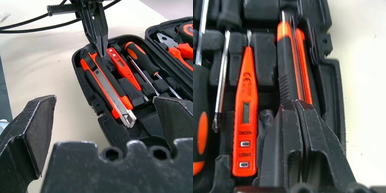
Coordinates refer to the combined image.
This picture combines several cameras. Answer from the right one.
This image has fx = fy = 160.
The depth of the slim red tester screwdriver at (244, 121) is twelve centimetres.
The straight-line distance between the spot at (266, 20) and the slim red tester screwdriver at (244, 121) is ten centimetres.
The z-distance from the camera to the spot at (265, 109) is thirteen centimetres.
